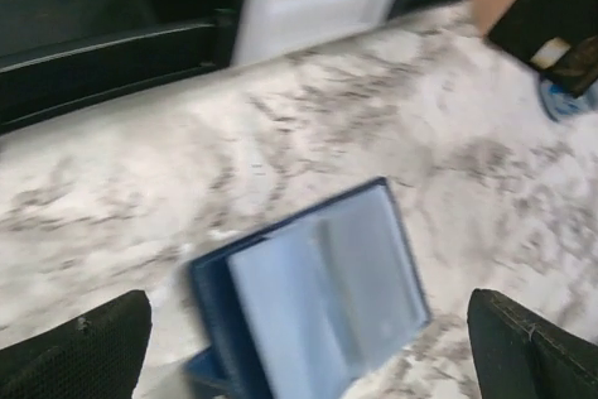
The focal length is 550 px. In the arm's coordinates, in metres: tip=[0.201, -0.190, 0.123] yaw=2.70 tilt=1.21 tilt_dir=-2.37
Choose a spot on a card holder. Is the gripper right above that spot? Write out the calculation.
Card holder: at (309, 301)
Spot straight below the gripper: (126, 315)
Gap right in the picture ≈ 0.092 m
Gap up in the picture ≈ 0.010 m
Picture right, in the arm's axes = (cos(yaw), sin(yaw)) = (cos(2.70), sin(2.70)) = (-0.904, 0.427)
Picture up, in the arm's axes = (-sin(yaw), cos(yaw)) = (-0.427, -0.904)
Move = gap right × picture right + gap up × picture up = 0.092 × (-0.904, 0.427) + 0.010 × (-0.427, -0.904) = (-0.087, 0.030) m
Target = tip + move = (0.201, -0.190) + (-0.087, 0.030) = (0.114, -0.160) m
Length of the move = √((-0.087)² + 0.030²) = 0.092 m
Lined up (within 0.02 m)? 0.092 ≥ 0.02, so no
